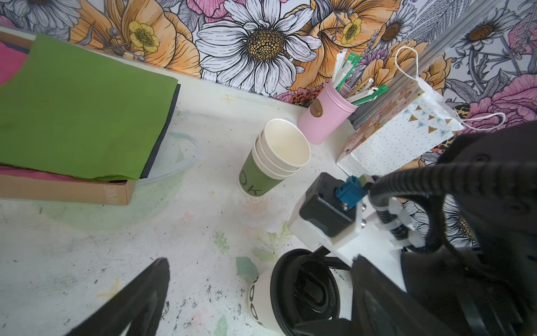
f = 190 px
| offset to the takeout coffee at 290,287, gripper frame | right by 0.03 m, down by 0.12 m, forward by 0.06 m |
